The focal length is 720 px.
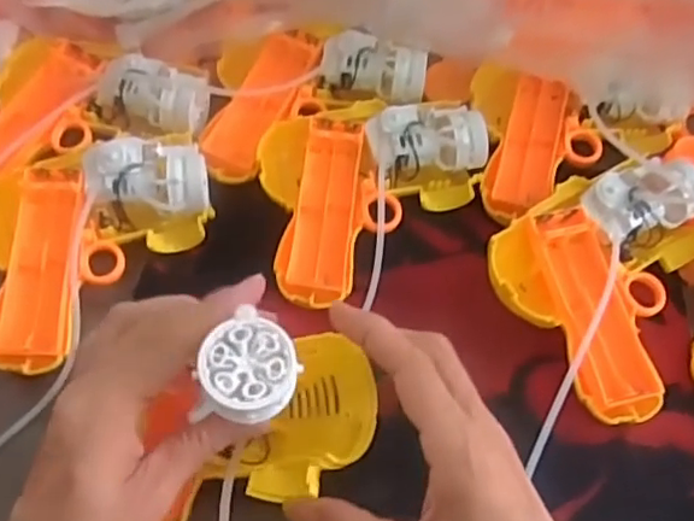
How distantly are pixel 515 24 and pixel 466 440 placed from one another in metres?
0.30

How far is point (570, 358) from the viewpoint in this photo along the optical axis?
14.61 inches

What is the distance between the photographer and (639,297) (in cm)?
39.5

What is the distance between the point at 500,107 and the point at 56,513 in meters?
0.36

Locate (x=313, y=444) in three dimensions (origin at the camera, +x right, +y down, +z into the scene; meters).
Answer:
(-0.014, 0.079, 0.306)

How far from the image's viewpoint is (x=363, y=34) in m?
0.47

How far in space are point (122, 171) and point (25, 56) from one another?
13.5 centimetres

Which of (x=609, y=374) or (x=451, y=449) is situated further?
(x=609, y=374)

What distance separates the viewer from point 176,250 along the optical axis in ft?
1.34

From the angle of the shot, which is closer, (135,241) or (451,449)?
(451,449)

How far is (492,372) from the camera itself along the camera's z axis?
15.49 inches

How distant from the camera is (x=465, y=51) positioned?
0.48 metres

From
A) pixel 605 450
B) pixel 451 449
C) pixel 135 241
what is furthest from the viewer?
pixel 135 241

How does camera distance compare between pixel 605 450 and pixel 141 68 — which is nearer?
pixel 605 450

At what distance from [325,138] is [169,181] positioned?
0.10 m

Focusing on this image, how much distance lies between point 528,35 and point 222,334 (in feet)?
1.01

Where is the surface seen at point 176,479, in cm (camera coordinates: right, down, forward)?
(-6.6, 8.4, 27.6)

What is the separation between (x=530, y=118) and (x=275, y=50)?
0.559 feet

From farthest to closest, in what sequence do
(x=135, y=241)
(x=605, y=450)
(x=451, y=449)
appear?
(x=135, y=241) → (x=605, y=450) → (x=451, y=449)

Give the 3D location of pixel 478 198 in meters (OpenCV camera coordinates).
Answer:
(0.079, -0.037, 0.430)

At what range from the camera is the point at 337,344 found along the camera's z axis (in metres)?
0.31

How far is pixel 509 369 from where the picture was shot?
0.39m

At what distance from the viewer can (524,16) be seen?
456 mm
